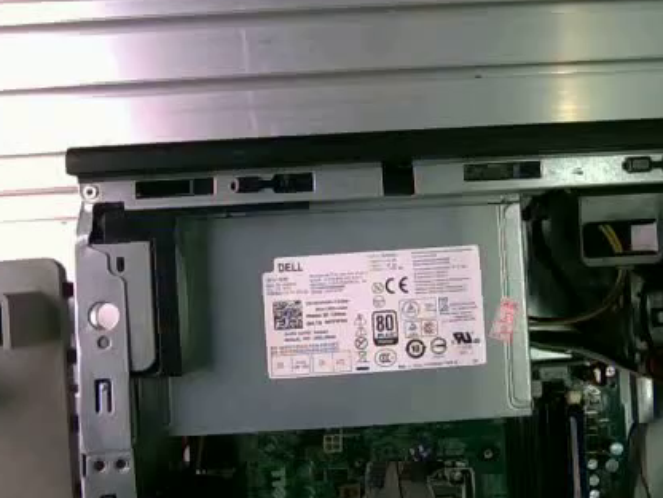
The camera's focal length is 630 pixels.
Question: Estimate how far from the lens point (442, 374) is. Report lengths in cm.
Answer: Estimated at 22.4 centimeters.

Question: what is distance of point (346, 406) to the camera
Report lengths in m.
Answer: 0.225 meters from the camera.

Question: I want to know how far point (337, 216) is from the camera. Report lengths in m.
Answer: 0.224 meters.

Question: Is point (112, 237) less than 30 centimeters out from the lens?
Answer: Yes

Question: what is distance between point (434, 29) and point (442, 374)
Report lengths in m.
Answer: 0.239 meters or so.

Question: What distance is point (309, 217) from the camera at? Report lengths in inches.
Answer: 8.8 inches from the camera.

